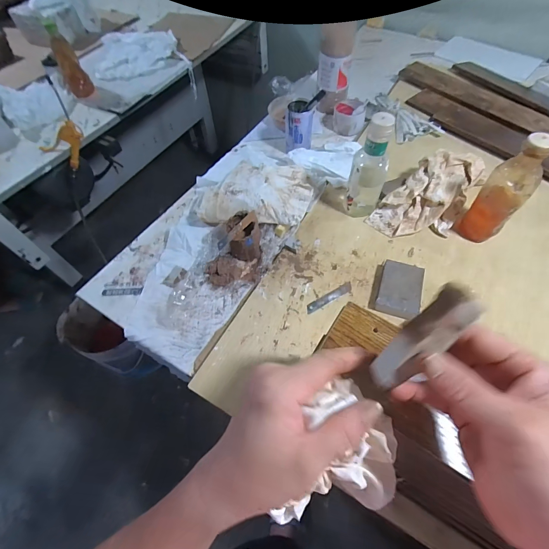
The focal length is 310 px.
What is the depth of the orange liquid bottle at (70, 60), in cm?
89.2
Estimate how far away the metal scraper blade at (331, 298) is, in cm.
55.8
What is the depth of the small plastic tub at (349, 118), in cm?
82.4
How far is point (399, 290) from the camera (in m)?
0.533
